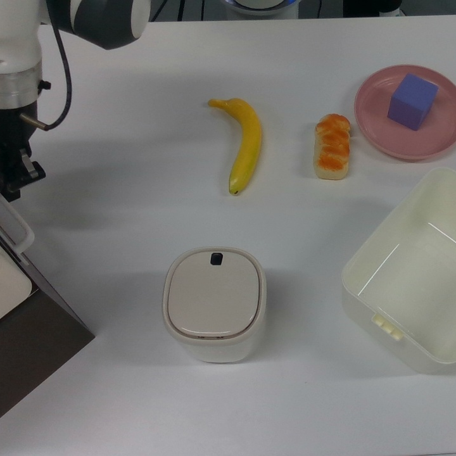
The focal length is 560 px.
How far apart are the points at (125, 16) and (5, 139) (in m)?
0.20
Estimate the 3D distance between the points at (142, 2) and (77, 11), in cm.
6.9
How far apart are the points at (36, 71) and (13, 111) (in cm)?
5.6
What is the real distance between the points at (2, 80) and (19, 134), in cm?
8.4
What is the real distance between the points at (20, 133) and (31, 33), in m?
0.13
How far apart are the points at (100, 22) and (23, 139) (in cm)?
17.4
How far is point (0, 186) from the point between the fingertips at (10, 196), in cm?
2.5
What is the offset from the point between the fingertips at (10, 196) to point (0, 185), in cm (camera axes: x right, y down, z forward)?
0.0, -1.2, -2.4
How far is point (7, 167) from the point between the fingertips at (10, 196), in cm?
7.0
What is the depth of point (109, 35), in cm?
62.0
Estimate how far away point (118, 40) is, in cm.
63.5
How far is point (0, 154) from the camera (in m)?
0.68
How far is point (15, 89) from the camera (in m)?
0.60
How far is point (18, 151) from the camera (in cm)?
67.2
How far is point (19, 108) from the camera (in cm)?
65.1
